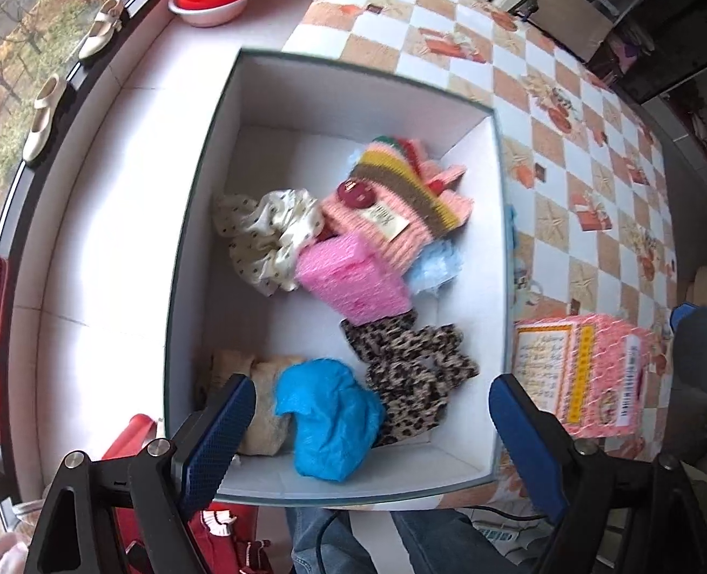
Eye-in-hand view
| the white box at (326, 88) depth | 9 inches |
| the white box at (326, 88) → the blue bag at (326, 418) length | 9 inches |
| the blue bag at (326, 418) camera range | 7 inches |
